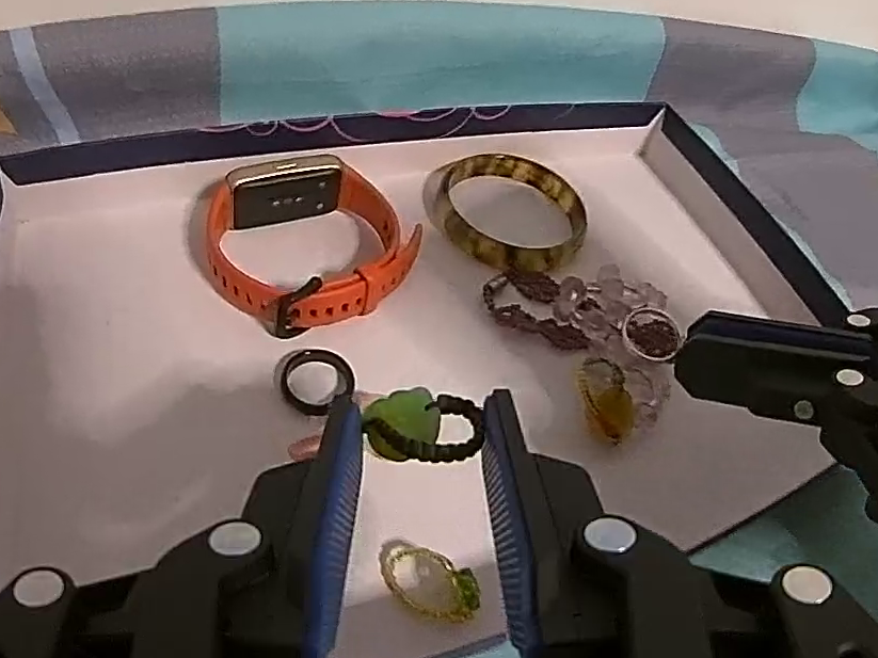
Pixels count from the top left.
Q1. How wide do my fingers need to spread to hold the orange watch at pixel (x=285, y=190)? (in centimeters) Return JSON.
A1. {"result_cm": 6.8}

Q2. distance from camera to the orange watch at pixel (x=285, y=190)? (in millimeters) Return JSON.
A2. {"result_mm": 226}

